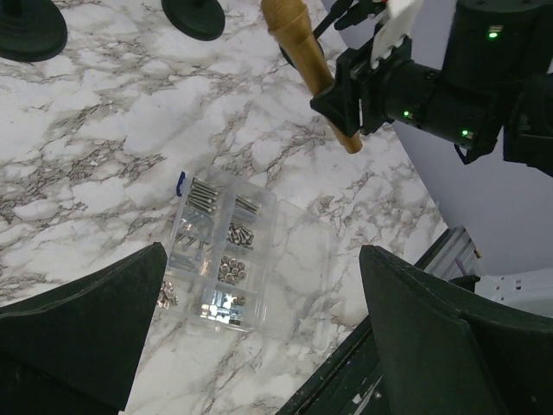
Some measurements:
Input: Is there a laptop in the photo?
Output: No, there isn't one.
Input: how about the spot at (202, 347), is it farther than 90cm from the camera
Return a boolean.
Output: false
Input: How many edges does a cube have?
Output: Twelve
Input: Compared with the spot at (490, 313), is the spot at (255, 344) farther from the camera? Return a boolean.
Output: true
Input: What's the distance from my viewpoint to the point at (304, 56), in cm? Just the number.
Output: 38.5
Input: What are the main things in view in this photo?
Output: A robot arm, a tan cylindrical object, a clear box of screws, dark green round bases, and black gripper fingers
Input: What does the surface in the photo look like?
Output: It is a white surface with grey and brown marble-style veining.
